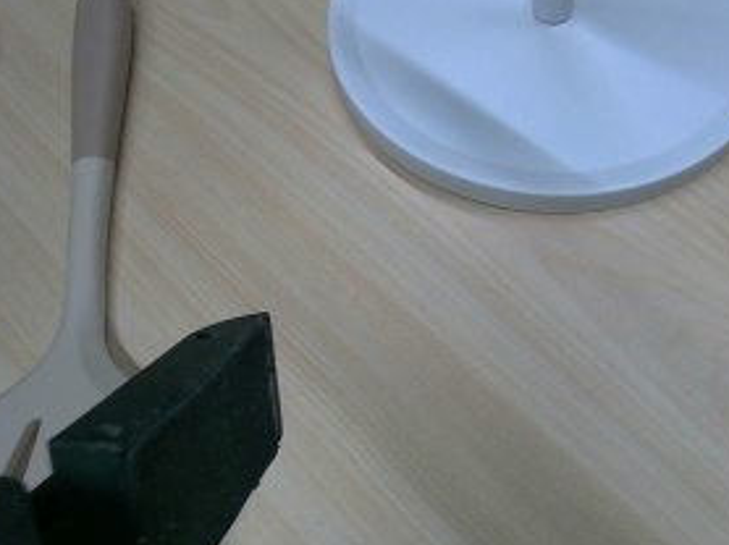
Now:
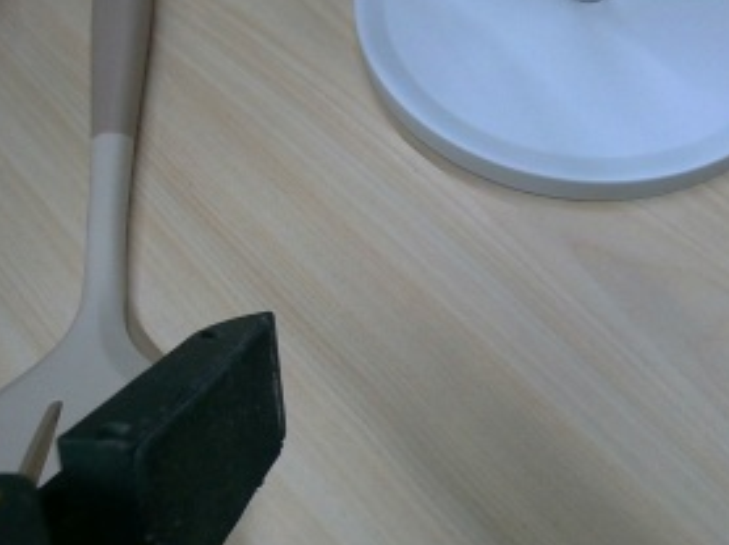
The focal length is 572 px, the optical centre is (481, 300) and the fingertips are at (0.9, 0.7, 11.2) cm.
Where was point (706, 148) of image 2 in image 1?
[667, 160]
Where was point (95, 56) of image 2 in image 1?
[76, 84]
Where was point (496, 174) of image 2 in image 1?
[466, 189]
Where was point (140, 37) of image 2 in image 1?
[120, 65]
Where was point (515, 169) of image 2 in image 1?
[484, 184]
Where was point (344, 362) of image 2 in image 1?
[320, 375]
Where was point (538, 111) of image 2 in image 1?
[506, 128]
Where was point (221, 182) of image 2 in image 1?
[200, 203]
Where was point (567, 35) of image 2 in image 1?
[533, 55]
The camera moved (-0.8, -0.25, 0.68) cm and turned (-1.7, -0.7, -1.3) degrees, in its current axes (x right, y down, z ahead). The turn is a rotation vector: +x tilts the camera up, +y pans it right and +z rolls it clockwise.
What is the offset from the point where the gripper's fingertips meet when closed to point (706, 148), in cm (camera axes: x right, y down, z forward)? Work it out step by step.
Same point in image 1: (667, 160)
Lens distortion: small
With the camera's turn undone = (667, 160) rotated by (1.7, 0.7, 1.3) degrees = (680, 146)
Disparity in x = 680 - 706 = -26 px
Pixels from centre = 680 - 481 = 199 px
Depth = (focal length * move right - pixels from centre * move ahead) / disparity = (572 * (-0.8) - 199 * 0.68) / (-26) = (-457.6 - 135.32) / (-26) = -592.92 / (-26) = 22.8 cm
Right of the camera = (x - centre x) * depth / focal length = (706 - 481) * 22.8 / 572 = 9.0 cm
Down from the camera = (y - centre y) * depth / focal length = (148 - 300) * 22.8 / 572 = -6.1 cm
Offset = (right, down, depth) - fingertips = (9.0, -6.1, 22.8) - (0.9, 0.7, 11.2) = (8.1, -6.8, 11.6) cm
Is that point where the fingertips would close? no
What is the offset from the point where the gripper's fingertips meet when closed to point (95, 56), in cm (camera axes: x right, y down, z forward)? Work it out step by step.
Same point in image 1: (76, 84)
Lens distortion: small
With the camera's turn undone = (76, 84) rotated by (1.7, 0.7, 1.3) degrees = (87, 57)
Disparity in x = 87 - 95 = -8 px, too small to triangulate
Estimated depth ~ 24.1 cm
Right of the camera ~ -16.4 cm
Down from the camera ~ -10.4 cm
Offset = (right, down, depth) - fingertips = (-16.4, -10.4, 24.1) - (0.9, 0.7, 11.2) = (-17.3, -11.1, 12.9) cm
Is that point where the fingertips would close? no
